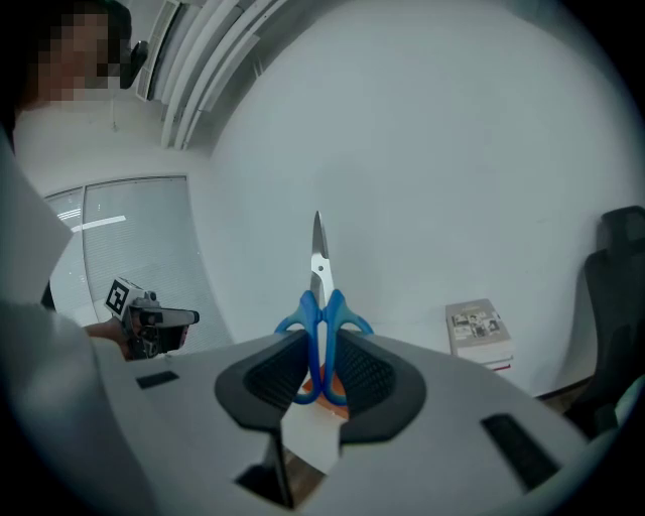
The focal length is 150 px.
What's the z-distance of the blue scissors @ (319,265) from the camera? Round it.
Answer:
0.13 metres
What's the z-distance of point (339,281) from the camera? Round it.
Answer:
0.74 metres
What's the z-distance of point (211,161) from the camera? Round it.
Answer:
1.30 metres
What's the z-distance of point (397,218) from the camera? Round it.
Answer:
0.52 metres
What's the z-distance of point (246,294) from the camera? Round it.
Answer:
1.18 metres
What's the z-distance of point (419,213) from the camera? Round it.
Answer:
0.47 metres
